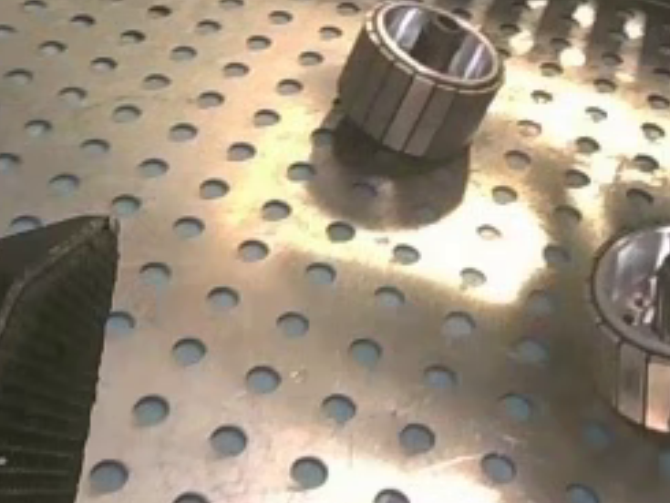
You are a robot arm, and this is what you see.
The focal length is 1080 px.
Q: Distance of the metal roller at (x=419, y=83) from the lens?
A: 0.243 meters
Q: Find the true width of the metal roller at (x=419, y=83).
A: 0.033 meters
